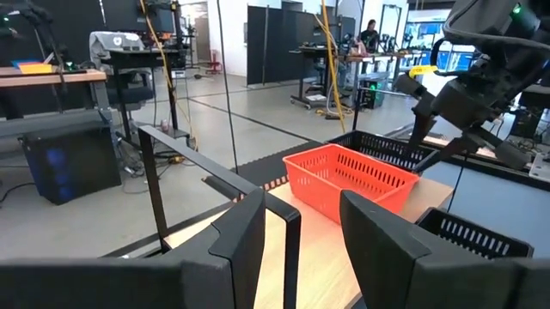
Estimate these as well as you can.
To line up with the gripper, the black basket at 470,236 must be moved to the left in this image.
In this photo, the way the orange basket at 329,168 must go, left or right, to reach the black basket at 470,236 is right.
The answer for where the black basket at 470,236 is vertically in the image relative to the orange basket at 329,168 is down.
